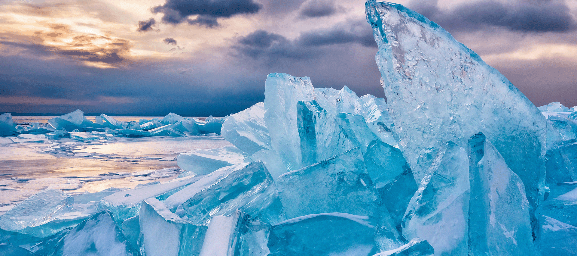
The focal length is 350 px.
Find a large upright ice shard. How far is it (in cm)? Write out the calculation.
Location: (285, 114)
Opposite edges: (285, 74), (288, 169)
Size in pixels = sqrt((288 - 285)^2 + (169 - 74)^2) = 95 px
True size: about 60.0 cm
Depth = focal length * true size / size in pixels = 350 * 60.0 / 95 = 221.1 cm
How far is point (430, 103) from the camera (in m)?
1.470
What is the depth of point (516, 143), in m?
1.453
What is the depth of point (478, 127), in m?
1.442
